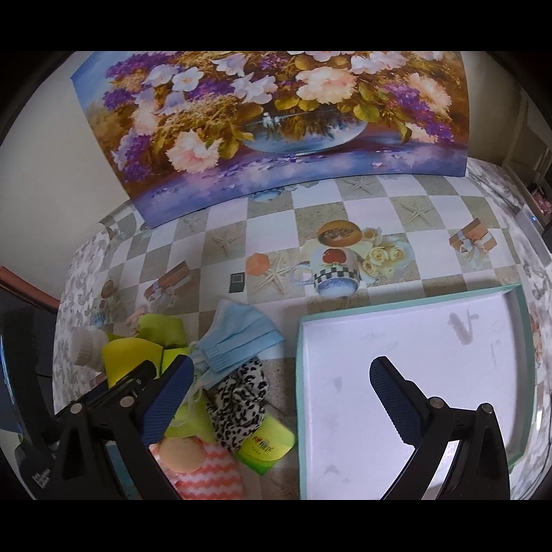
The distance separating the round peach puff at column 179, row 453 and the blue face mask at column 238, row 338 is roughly 0.142 m.
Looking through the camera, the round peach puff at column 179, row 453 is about 0.152 m away.
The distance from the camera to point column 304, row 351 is 0.197 m.
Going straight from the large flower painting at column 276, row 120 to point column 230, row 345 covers 0.270 m.
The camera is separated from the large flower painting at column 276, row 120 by 0.202 m.
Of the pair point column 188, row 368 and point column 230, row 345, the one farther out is point column 230, row 345.
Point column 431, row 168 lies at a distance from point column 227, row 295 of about 0.360 m.
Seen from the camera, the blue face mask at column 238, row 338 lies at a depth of 0.191 m.
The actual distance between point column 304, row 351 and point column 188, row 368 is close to 0.125 m.
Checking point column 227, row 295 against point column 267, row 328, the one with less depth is point column 267, row 328.
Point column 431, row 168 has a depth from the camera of 0.224 m.
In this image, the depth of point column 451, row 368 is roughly 0.153 m.
